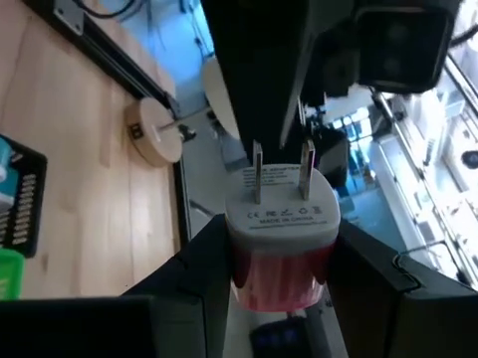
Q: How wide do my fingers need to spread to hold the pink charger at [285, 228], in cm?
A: 2.8 cm
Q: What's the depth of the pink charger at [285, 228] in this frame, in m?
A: 0.082 m
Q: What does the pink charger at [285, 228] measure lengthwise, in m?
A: 0.044 m
